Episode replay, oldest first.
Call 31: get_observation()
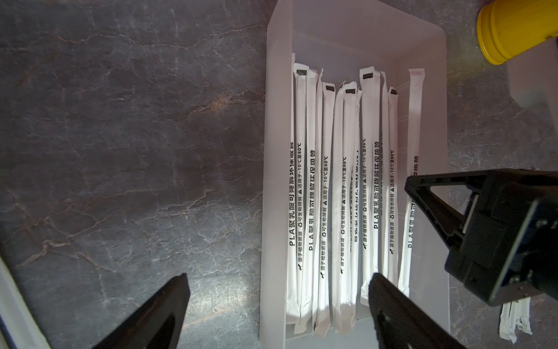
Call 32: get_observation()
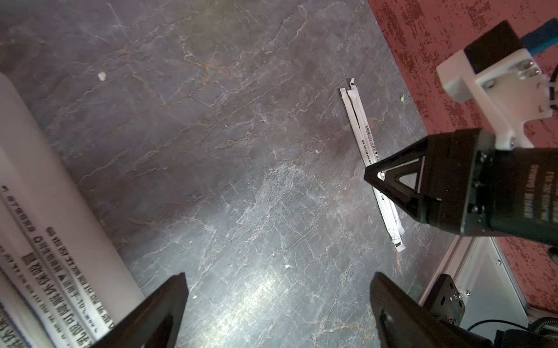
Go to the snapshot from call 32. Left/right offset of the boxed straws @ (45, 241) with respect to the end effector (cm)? left 15.9 cm
